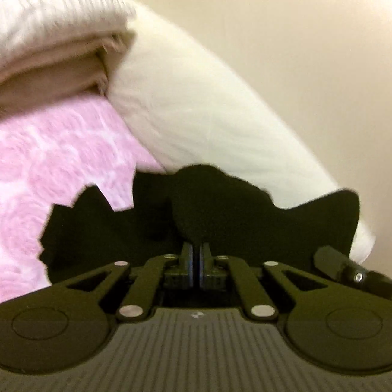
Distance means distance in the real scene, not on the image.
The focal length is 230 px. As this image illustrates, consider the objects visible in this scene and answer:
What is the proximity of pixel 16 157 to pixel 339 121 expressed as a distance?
2.492 feet

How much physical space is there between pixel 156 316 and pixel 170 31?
2.244 ft

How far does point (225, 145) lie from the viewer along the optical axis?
0.48 metres

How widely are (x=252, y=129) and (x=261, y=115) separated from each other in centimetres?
4.9

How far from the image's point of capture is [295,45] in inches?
18.19

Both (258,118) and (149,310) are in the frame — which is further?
(258,118)

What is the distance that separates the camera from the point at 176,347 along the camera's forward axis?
0.158ft

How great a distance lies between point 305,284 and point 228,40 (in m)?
0.69

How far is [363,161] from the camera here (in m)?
0.47

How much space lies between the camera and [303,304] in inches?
2.42

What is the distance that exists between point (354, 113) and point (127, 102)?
611 millimetres

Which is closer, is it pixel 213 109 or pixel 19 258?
pixel 19 258

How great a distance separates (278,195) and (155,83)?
1.327ft

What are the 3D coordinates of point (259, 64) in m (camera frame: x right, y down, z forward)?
(0.177, -0.366, 0.533)

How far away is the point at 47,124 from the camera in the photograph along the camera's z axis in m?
0.43

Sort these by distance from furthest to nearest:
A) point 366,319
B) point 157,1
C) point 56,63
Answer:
point 157,1
point 56,63
point 366,319

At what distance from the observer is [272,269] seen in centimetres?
9.1

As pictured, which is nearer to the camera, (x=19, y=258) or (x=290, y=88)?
(x=19, y=258)

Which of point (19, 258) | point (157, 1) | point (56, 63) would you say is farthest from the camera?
point (157, 1)

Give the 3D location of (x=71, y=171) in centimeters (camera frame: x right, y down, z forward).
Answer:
(-25.5, -4.8, 40.9)

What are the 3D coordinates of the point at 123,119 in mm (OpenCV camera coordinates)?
(-203, -215, 581)

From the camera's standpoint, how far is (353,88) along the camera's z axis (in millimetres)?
423

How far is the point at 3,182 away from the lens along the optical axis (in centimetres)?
30.6
